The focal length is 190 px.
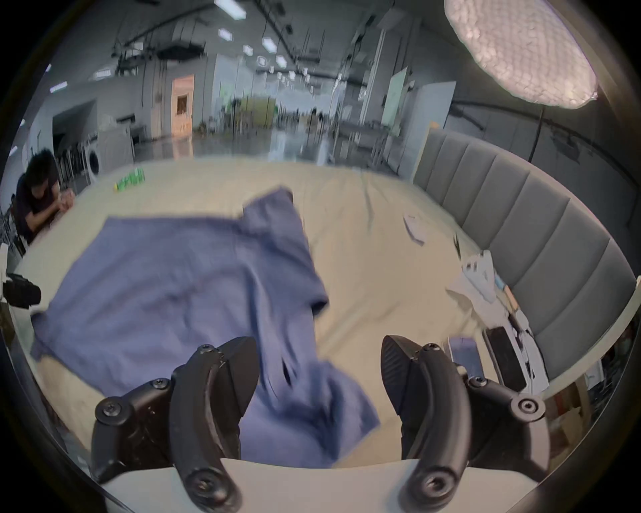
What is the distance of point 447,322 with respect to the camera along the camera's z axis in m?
0.29

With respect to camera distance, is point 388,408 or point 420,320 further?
point 420,320

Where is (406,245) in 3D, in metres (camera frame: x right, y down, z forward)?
(0.217, -0.027, 0.452)

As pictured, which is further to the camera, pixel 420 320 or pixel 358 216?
pixel 358 216

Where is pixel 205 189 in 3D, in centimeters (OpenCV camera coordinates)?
(-37.7, -21.8, 52.0)

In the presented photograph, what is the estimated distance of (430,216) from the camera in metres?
0.63

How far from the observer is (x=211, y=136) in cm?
420.1

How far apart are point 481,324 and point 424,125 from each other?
3.12m

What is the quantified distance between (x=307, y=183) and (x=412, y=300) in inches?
20.87

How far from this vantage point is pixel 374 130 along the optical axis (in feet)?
8.52

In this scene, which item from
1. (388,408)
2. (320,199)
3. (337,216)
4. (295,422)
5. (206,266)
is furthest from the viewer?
(320,199)

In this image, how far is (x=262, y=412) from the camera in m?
0.16

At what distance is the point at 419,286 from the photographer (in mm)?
352

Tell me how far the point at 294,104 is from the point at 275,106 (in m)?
0.66

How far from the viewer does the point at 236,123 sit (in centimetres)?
428.5

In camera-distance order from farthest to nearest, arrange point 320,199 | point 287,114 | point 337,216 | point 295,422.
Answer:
point 287,114 → point 320,199 → point 337,216 → point 295,422

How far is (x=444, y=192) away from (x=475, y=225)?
0.799 ft

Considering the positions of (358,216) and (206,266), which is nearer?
(206,266)

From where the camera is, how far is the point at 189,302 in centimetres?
23.0

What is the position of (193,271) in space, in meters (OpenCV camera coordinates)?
(-0.214, 0.025, 0.273)

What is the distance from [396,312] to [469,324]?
0.18 m

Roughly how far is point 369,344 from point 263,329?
0.492 ft

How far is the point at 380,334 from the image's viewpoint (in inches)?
10.41
